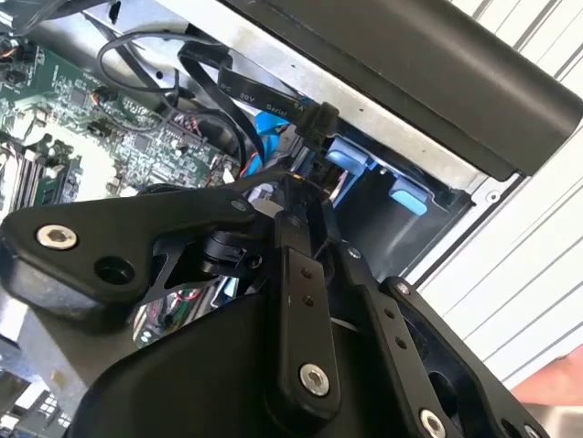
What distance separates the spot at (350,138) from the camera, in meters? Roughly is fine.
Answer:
0.15
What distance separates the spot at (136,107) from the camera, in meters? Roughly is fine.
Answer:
0.29
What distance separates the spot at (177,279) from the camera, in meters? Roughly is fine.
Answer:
0.11
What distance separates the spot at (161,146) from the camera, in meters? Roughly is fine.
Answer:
0.30
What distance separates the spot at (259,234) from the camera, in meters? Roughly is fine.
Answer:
0.12
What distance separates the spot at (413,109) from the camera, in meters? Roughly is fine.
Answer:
0.13
